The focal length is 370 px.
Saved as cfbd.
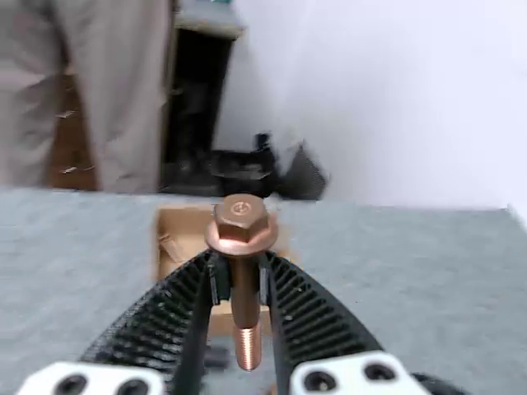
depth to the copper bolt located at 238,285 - 13 cm
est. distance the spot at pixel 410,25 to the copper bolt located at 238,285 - 112 cm
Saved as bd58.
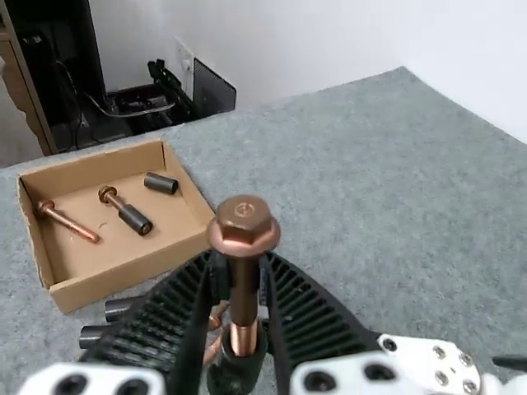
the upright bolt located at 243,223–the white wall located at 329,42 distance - 89 cm
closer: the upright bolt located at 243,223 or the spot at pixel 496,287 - The upright bolt located at 243,223
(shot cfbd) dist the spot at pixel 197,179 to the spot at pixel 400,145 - 101 cm
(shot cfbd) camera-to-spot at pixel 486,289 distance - 51 cm
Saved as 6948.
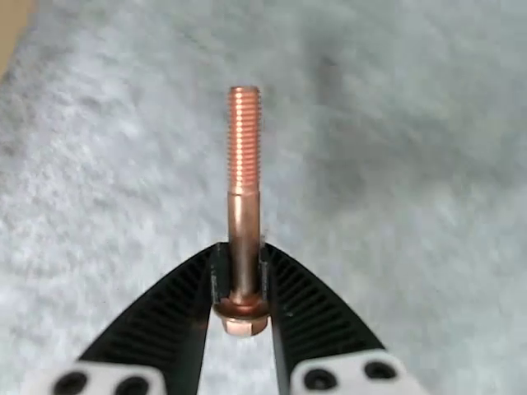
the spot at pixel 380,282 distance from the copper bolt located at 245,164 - 11 cm
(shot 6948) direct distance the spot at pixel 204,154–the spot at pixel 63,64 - 6 cm
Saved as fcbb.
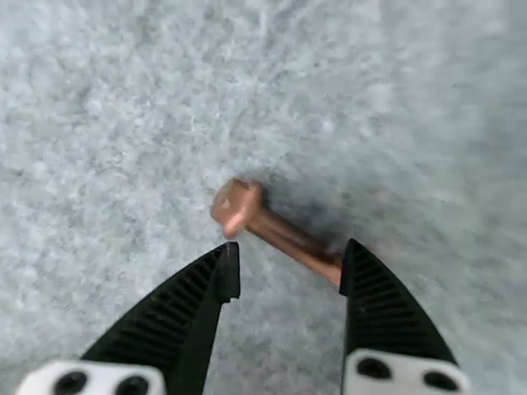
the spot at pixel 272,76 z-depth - 11 cm
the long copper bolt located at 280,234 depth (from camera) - 12 cm
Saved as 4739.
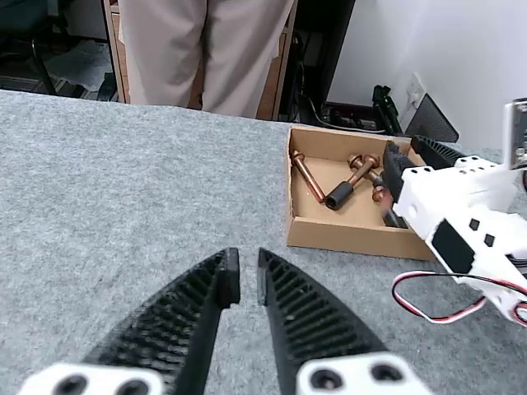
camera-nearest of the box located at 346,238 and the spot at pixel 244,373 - The spot at pixel 244,373
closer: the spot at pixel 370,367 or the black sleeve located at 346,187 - The spot at pixel 370,367
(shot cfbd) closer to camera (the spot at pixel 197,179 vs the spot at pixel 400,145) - The spot at pixel 400,145
